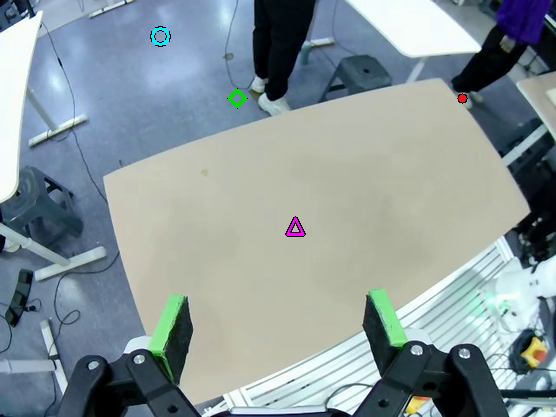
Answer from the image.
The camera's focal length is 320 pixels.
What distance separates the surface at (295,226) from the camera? 0.7 m
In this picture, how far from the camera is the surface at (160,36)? 2.2 m
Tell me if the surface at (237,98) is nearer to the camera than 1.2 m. no
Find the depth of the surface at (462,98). 2.2 m
